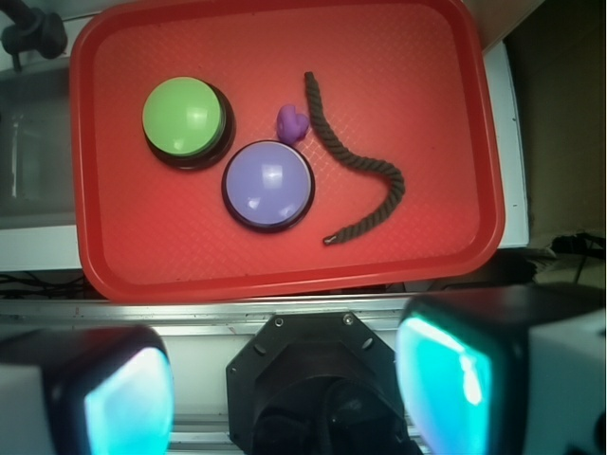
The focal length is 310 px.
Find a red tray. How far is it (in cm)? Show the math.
Pixel: (190, 265)
Endpoints: (72, 156), (493, 134)
Apparent size = sqrt((493 - 72)^2 + (156 - 134)^2) = 422 px
Actual size: about 41.0 cm
Distance = focal length * actual size / apparent size = 310 * 41.0 / 422 = 30.1 cm
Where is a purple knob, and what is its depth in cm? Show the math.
Pixel: (291, 123)
Endpoints: (293, 105), (293, 144)
Apparent size = 144 - 105 = 39 px
Actual size: about 3.4 cm
Distance = focal length * actual size / apparent size = 310 * 3.4 / 39 = 27.0 cm
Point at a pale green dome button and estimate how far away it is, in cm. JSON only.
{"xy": [183, 116], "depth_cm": 26.9}
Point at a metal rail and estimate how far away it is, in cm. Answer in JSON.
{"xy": [285, 307], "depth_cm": 28.2}
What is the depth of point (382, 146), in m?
0.304
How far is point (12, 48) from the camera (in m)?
0.289
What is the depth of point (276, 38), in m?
0.306
